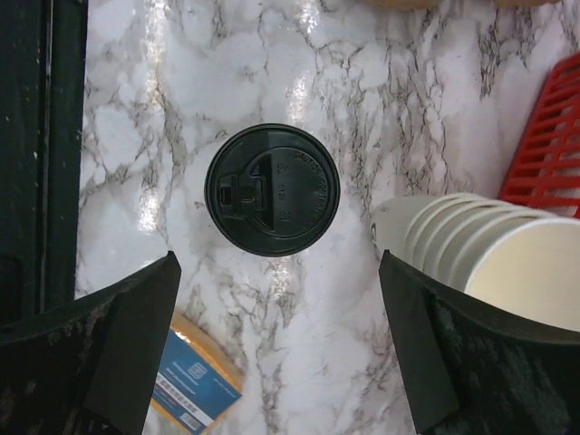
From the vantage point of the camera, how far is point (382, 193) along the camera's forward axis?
36.2 cm

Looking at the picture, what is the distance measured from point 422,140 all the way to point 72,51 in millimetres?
336

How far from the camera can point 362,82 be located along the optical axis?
1.121ft

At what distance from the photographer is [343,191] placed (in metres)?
0.36

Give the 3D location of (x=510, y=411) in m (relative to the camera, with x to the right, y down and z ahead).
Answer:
(0.040, 0.035, 0.065)

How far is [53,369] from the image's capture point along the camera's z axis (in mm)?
72

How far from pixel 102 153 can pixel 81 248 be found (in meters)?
0.09

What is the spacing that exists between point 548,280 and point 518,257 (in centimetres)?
2.7

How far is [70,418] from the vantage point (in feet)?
0.26

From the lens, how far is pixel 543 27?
355 millimetres

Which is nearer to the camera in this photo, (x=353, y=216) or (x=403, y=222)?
(x=403, y=222)

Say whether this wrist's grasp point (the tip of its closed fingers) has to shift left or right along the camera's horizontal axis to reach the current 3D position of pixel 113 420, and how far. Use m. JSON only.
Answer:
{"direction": "left", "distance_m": 0.043}

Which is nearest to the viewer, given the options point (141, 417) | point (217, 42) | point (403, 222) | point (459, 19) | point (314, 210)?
point (141, 417)

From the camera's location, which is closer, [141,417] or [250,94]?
[141,417]

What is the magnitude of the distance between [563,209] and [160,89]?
0.35 meters

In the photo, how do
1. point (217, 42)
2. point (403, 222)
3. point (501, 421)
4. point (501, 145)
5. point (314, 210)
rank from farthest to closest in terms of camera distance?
point (501, 145), point (217, 42), point (403, 222), point (314, 210), point (501, 421)

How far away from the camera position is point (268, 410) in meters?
0.38

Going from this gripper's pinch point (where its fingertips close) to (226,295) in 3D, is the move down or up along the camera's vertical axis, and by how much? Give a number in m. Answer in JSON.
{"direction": "down", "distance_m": 0.057}

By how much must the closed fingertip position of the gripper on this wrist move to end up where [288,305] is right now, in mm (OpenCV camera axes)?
(2, 70, 219)

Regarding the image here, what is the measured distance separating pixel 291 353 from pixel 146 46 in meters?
0.33

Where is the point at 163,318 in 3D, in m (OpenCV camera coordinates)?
(-0.048, 0.037, 0.133)

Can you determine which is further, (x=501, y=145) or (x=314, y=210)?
(x=501, y=145)

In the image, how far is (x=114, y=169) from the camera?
32.7 cm

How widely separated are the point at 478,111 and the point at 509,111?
0.04 m

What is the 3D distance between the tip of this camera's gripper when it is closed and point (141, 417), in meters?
0.07

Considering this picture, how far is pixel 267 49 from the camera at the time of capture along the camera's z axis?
32.7 centimetres

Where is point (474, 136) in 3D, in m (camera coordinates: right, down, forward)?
(0.187, -0.085, 0.364)
